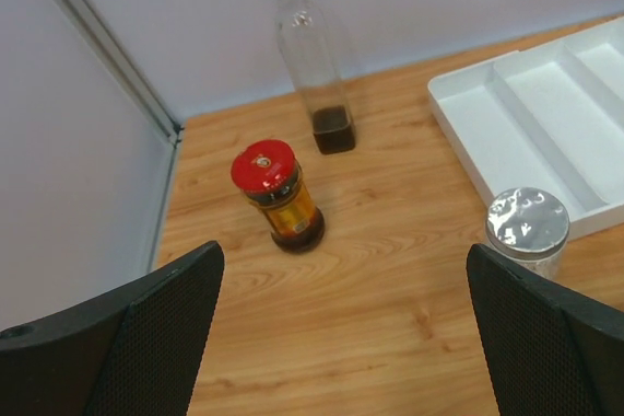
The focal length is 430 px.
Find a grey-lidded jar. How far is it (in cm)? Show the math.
Position in the image: (527, 218)
Edges: (490, 207), (565, 244)
Size in the image = √((565 − 490)² + (244 − 207)²) = 84 px
Actual size ≈ 5.7 cm
Depth = focal length × actual size / size in the image = 430 × 5.7 / 84 = 29.2 cm
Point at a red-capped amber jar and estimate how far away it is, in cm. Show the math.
Position in the image: (267, 172)
Edges: (260, 211), (303, 181)
Size in the image = √((303 − 260)² + (211 − 181)²) = 52 px
Actual size ≈ 5.3 cm
Depth = focal length × actual size / size in the image = 430 × 5.3 / 52 = 43.8 cm
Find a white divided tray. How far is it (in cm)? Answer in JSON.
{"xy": [579, 117], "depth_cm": 53.4}
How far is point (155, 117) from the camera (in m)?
0.71
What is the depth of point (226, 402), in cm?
42.5
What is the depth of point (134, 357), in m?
0.09
